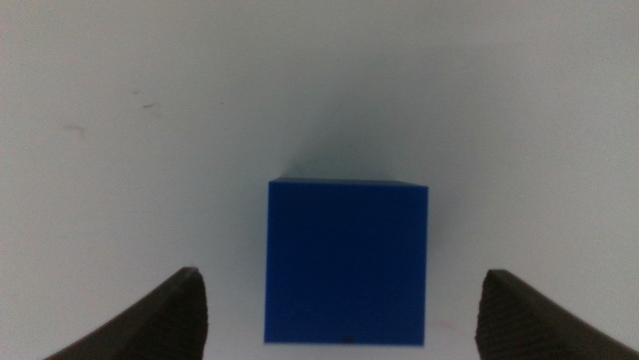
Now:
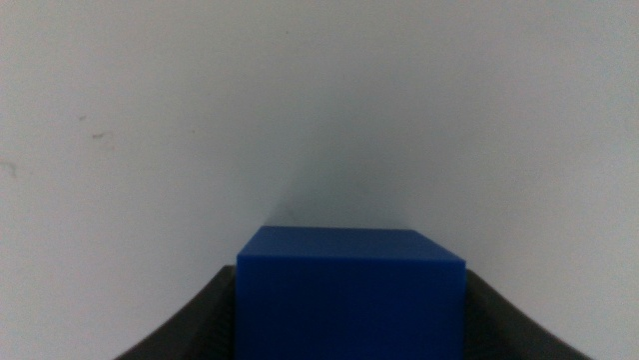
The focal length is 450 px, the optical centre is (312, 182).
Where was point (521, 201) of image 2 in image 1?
[482, 158]
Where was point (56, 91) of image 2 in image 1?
[114, 71]
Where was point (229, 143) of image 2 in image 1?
[251, 112]
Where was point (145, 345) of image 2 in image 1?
on the gripper
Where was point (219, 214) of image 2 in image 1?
[243, 168]
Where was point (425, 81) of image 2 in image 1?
[406, 62]
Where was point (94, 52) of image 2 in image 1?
[144, 40]
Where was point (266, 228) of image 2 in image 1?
[280, 178]
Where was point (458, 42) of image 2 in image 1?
[433, 31]
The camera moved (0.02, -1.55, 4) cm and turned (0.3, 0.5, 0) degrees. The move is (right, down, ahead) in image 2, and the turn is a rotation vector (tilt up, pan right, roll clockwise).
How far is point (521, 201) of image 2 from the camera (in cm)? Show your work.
Match in image 1: (482, 158)
Lens distortion: small
Corrected for the turn = (482, 158) rotated by (-0.3, -0.5, 0) degrees = (477, 160)
Disparity in x = 477 - 521 = -44 px
Pixels from centre = 477 - 312 = 165 px
Depth = (focal length * move right - pixels from centre * move ahead) / disparity = (450 * 0.02 - 165 * 4) / (-44) = (9 - 660) / (-44) = -651 / (-44) = 14.8 cm
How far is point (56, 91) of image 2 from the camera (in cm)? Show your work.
Match in image 1: (114, 71)
Lens distortion: small
Corrected for the turn = (114, 71) rotated by (-0.3, -0.5, 0) degrees = (110, 73)
Disparity in x = 110 - 56 = 54 px
Pixels from centre = 110 - 312 = -202 px
Depth = (focal length * move right - pixels from centre * move ahead) / disparity = (450 * 0.02 - (-202) * 4) / 54 = (9 - (-808)) / 54 = 817 / 54 = 15.1 cm
